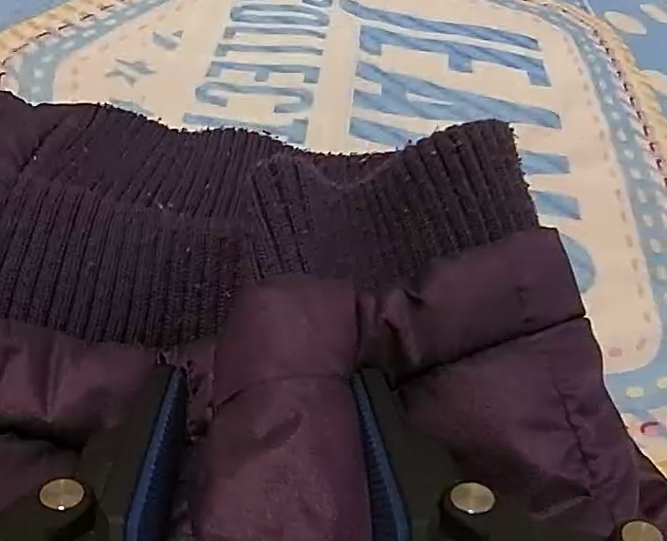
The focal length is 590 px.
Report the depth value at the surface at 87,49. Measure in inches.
8.5 inches

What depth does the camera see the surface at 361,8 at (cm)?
26.8 centimeters

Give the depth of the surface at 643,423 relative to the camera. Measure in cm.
15.6 centimeters

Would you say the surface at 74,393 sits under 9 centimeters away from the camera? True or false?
False

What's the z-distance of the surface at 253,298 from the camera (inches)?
4.6 inches

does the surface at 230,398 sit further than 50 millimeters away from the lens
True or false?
True

